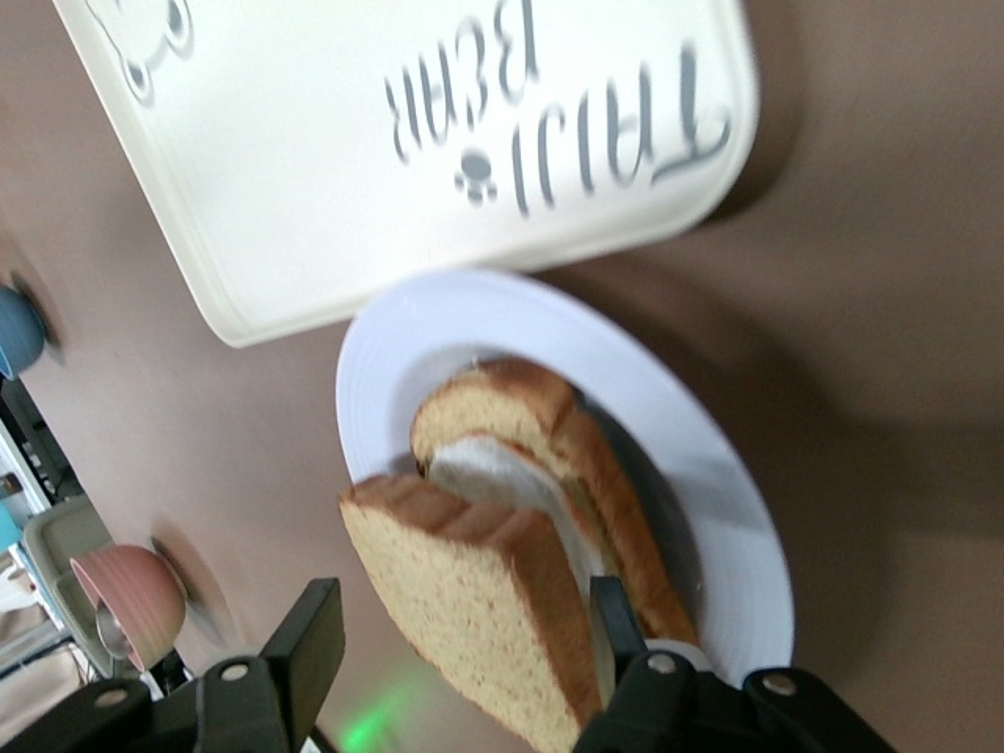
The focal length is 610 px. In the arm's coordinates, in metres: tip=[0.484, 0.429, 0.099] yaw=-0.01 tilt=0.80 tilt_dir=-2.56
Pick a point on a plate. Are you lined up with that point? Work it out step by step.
Plate: at (436, 322)
Going straight down, the gripper lands at: (516, 553)
Offset right in the picture: about -0.076 m
Offset up in the picture: about 0.035 m
Picture right, in the arm's axes = (cos(yaw), sin(yaw)) = (cos(-0.01), sin(-0.01)) = (1.000, -0.010)
Picture up, in the arm's axes = (-sin(yaw), cos(yaw)) = (0.010, 1.000)
Move = offset right * picture right + offset up * picture up = -0.076 * (1.000, -0.010) + 0.035 * (0.010, 1.000) = (-0.076, 0.036) m
Goal = tip + move = (0.484, 0.429) + (-0.076, 0.036) = (0.408, 0.465) m
Length of the move = sqrt((-0.076)^2 + 0.036^2) = 0.084 m
Lined up (within 0.02 m)? 0.084 >= 0.02, so no
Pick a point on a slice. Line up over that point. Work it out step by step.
Slice: at (472, 579)
Going straight down, the gripper lands at: (516, 553)
Offset right in the picture: about -0.015 m
Offset up in the picture: about -0.018 m
Picture right, in the arm's axes = (cos(yaw), sin(yaw)) = (cos(-0.01), sin(-0.01)) = (1.000, -0.010)
Picture up, in the arm's axes = (-sin(yaw), cos(yaw)) = (0.010, 1.000)
Move = offset right * picture right + offset up * picture up = -0.015 * (1.000, -0.010) + (-0.018) * (0.010, 1.000) = (-0.015, -0.018) m
Goal = tip + move = (0.484, 0.429) + (-0.015, -0.018) = (0.469, 0.411) m
Length of the move = sqrt((-0.015)^2 + (-0.018)^2) = 0.023 m
Lined up already (within 0.02 m)? 0.023 >= 0.02, so no
